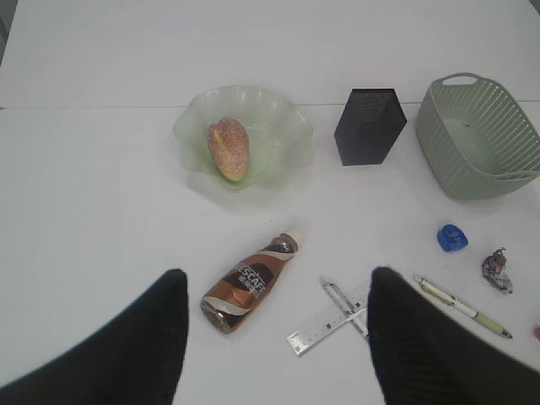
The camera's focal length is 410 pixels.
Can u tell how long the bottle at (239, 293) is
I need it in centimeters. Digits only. 16.4
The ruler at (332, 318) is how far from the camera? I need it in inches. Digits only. 21.9
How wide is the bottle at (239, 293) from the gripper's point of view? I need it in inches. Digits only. 2.0
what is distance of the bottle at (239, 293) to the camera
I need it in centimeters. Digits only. 50.2
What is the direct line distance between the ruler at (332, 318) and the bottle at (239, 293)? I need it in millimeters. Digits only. 141
